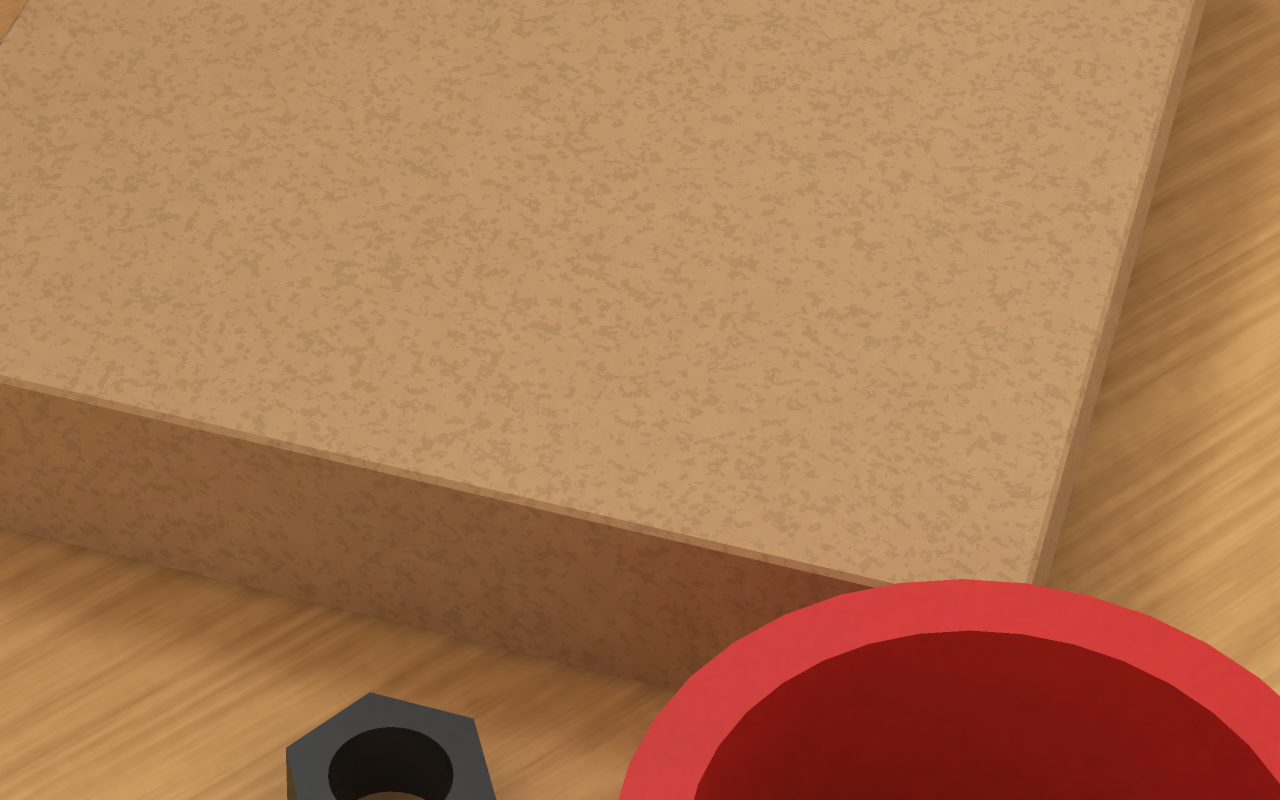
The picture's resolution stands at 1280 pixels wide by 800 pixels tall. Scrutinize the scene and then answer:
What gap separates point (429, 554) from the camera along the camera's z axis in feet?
1.725

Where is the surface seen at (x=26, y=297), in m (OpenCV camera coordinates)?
(-0.087, -0.015, 0.537)

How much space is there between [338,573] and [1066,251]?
0.384 ft

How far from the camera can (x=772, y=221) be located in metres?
0.556

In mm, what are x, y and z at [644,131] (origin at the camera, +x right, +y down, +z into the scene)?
(1, -41, 569)

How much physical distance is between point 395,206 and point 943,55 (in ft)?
0.302

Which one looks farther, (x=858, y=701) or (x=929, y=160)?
(x=929, y=160)

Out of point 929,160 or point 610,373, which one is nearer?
point 610,373

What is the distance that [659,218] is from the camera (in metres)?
0.556

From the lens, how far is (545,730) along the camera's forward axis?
526mm

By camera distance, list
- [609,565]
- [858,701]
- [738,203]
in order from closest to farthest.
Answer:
[858,701] → [609,565] → [738,203]

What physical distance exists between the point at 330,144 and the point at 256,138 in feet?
0.036

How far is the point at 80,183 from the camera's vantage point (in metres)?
0.555

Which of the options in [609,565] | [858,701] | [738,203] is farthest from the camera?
[738,203]

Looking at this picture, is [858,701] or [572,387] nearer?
[858,701]

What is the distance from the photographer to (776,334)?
539 mm

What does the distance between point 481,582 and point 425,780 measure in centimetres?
3.1

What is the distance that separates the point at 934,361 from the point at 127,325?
0.115 meters

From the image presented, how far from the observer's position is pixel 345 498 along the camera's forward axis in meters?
0.523

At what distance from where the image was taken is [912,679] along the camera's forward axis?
483 mm

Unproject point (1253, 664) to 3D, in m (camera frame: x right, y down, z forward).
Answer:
(0.088, 0.038, 0.541)

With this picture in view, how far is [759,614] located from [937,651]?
0.137 ft

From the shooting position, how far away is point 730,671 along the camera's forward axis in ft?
1.546
